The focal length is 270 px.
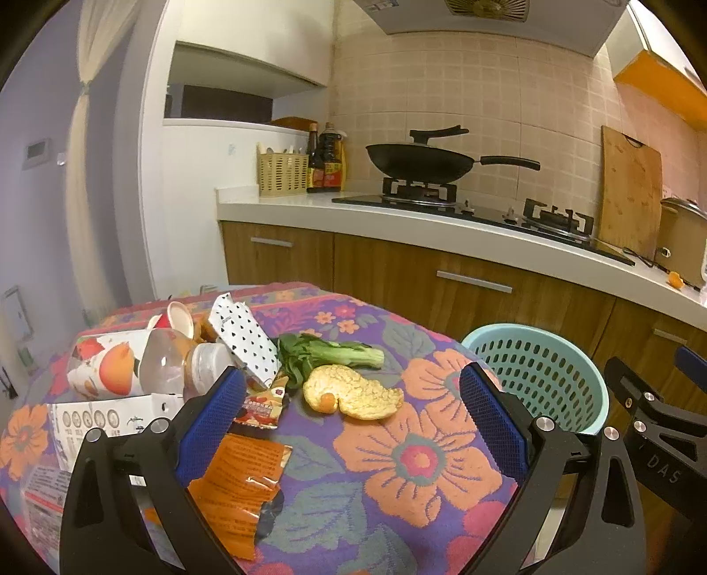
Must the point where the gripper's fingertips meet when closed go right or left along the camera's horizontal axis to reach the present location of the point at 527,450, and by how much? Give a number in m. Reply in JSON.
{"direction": "right", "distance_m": 0.051}

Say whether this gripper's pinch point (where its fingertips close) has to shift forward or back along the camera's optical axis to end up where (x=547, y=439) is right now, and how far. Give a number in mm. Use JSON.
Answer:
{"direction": "back", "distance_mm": 76}

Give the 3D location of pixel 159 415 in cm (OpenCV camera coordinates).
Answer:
(-10.6, 6.7, 11.0)

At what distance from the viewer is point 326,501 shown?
13.7cm

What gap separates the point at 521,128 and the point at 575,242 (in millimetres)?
613

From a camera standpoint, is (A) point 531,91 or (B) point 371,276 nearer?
(B) point 371,276

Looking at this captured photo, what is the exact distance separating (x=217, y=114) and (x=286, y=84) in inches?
13.64

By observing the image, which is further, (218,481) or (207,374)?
(207,374)

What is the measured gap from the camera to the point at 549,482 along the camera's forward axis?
0.04 m

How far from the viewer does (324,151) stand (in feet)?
3.12

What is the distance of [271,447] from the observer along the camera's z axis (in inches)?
6.44

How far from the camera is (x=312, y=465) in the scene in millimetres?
162

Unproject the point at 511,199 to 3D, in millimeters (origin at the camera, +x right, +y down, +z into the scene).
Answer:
(579, -342, 838)

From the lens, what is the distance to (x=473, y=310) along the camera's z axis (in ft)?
1.59

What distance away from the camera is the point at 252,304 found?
1.221 ft

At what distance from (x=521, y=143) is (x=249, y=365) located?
1.06 metres

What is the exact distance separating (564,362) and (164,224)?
93.7 cm

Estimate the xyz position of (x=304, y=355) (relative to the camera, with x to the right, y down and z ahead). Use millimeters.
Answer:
(-45, 57, 238)

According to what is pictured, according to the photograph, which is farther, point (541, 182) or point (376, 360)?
point (541, 182)

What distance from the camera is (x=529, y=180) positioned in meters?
0.78

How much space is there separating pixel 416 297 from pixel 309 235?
269 mm

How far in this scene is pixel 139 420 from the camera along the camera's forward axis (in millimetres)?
103

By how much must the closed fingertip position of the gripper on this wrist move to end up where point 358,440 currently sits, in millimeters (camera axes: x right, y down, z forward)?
(4, 77, 53)

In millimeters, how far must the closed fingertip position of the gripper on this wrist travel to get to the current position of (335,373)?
105

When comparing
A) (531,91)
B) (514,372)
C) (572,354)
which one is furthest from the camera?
(531,91)

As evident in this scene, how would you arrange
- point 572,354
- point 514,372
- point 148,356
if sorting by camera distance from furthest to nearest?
1. point 514,372
2. point 572,354
3. point 148,356

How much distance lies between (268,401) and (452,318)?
418 millimetres
